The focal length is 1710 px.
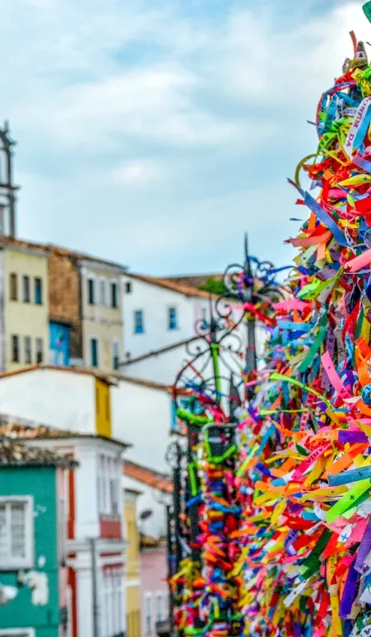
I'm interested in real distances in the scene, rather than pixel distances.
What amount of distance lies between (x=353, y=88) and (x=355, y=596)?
174cm

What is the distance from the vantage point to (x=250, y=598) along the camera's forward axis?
29.0 feet

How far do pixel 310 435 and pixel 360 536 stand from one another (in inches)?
41.2

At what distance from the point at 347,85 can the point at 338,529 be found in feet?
5.74

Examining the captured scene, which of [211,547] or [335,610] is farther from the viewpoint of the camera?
[211,547]

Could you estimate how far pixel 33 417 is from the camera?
48406 mm

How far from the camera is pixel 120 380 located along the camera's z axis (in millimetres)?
65750

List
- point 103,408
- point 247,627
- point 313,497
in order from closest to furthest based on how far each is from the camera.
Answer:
1. point 313,497
2. point 247,627
3. point 103,408

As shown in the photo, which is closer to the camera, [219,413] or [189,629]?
[219,413]

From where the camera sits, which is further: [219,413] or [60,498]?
[60,498]

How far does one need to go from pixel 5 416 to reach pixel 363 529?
138ft

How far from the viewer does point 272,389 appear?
7.72 m

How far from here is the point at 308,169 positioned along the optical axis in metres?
5.80

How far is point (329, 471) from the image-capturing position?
14.5 ft

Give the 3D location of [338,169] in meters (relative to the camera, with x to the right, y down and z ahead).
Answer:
(0.49, -0.48, 5.50)

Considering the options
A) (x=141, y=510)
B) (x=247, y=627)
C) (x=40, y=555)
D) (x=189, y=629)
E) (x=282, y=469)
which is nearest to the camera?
(x=282, y=469)

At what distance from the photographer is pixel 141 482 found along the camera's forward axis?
58.9 metres

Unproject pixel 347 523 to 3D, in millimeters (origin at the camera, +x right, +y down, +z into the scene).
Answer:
(398, 504, 4211)

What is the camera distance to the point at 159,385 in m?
65.8

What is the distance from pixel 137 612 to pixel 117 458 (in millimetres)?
8526

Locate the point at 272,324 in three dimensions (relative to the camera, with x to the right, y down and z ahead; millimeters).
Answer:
(452, 32, 8938)

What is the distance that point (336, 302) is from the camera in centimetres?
542

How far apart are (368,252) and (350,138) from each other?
65cm
